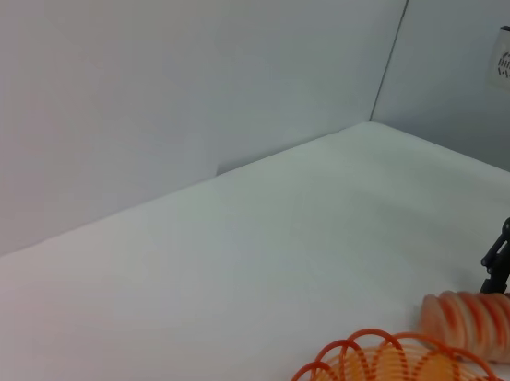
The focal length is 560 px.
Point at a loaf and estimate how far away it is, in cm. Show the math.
Position in the image: (473, 321)
Edge pixels: (495, 363), (497, 294)
Size in the image = sqrt((497 - 495)^2 + (363 - 294)^2) = 69 px
Physical size ≈ 5.1 cm
Distance from the camera = focal length * physical size / size in the image = 560 * 5.1 / 69 = 41.4 cm
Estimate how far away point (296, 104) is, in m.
0.695
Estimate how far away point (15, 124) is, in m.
0.390
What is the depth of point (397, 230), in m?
0.592
